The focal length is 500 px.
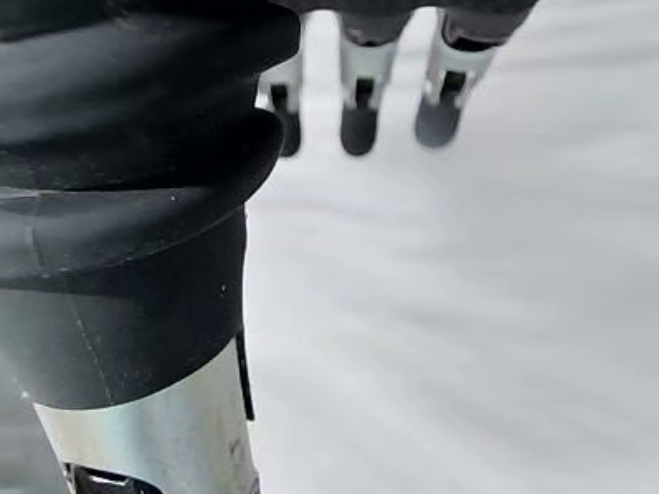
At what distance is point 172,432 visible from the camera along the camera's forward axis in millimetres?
74

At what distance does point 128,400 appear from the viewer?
6.9cm

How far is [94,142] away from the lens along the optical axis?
1.84 inches

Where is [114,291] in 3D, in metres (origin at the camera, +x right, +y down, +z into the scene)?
(-0.026, 0.006, 0.060)

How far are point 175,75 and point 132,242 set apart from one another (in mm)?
18

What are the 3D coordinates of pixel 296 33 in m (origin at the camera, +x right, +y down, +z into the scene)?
(-0.004, -0.026, 0.059)

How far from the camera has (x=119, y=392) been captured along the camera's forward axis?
68 millimetres

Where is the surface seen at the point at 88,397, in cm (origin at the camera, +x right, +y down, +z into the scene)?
(-3.3, 2.1, 6.7)

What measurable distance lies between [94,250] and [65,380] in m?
0.03

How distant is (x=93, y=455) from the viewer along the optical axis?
0.07 meters

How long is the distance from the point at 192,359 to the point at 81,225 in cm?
2.9

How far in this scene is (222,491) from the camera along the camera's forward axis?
0.09m

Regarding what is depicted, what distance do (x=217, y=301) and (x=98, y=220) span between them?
2.5 cm

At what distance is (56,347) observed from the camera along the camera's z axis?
0.06 metres

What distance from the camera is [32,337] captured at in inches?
2.41

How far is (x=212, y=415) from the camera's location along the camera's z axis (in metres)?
0.08
